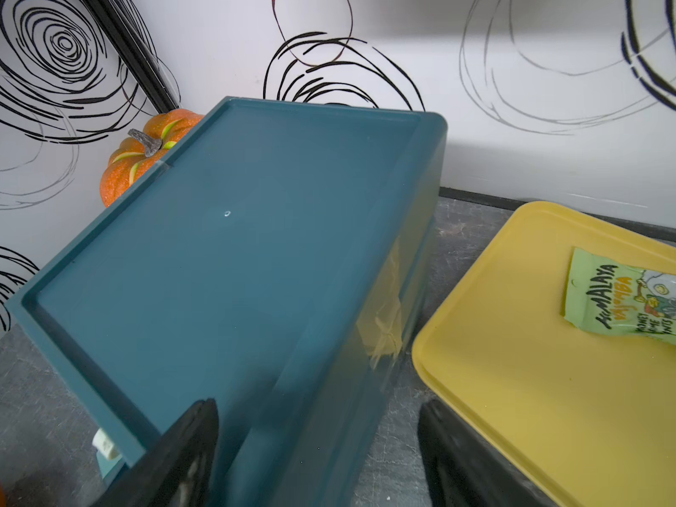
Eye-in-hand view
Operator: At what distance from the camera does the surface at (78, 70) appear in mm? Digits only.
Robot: 490
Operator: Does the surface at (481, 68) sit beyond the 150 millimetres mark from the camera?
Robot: Yes.
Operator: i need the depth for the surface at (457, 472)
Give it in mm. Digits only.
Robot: 74
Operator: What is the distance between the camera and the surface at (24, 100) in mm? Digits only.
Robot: 439
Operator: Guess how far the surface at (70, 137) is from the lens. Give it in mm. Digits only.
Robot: 502
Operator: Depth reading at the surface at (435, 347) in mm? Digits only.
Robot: 310
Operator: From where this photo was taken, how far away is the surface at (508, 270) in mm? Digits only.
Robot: 344
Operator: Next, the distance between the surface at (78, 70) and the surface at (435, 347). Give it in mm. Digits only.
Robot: 739
